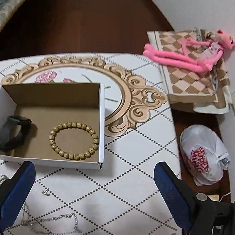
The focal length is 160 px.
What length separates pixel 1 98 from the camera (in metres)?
0.219

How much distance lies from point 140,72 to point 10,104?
11.06 inches

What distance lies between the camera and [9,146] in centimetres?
20.6

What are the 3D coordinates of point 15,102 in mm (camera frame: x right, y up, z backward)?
(-196, 30, -265)

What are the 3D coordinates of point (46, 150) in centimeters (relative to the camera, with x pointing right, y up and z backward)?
(-11.9, -5.7, -24.8)

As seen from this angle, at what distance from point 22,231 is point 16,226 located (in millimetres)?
14

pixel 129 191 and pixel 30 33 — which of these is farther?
pixel 30 33

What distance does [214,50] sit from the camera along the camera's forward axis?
603mm

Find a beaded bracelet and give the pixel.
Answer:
(73, 140)

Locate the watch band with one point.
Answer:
[13,133]

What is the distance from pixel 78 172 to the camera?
9.55 inches

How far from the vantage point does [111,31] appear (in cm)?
111.1

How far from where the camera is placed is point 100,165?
0.662 feet

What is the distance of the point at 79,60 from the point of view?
34.6cm

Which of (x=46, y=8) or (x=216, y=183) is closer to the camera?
(x=216, y=183)

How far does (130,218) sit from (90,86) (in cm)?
22.0

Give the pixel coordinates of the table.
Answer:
(134, 176)

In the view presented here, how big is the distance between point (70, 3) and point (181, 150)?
165.9 cm

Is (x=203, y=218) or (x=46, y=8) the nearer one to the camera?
(x=203, y=218)

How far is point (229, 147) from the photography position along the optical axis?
660mm
